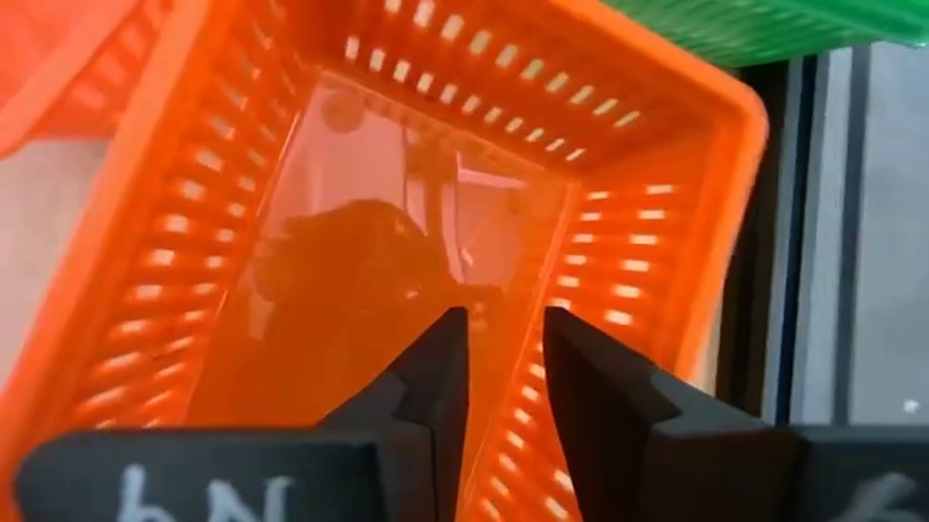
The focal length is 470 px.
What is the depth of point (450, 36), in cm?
12.8
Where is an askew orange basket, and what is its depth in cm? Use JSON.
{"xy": [392, 160], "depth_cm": 15.7}
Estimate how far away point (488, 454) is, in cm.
15.9
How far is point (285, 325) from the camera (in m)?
0.154
